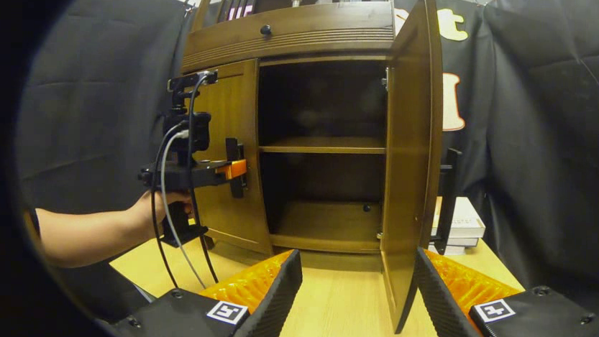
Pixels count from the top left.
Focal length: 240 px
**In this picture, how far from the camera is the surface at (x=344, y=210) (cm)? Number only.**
77.8

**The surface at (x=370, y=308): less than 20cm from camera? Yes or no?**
no

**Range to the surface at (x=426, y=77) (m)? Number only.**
0.161

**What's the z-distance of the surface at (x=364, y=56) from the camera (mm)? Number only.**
401

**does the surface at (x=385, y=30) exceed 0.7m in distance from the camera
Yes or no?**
no

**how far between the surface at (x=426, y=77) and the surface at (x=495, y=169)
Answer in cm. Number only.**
98.6

